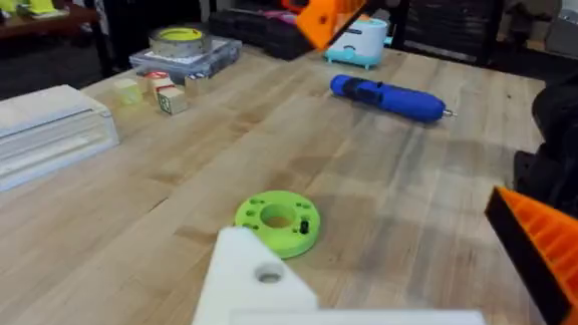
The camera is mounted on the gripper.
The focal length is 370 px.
- grip width for the screwdriver seen at (386,97): 4.3 cm
- the screwdriver seen at (386,97) length estimate: 22.8 cm
- depth at the screwdriver seen at (386,97): 62.0 cm
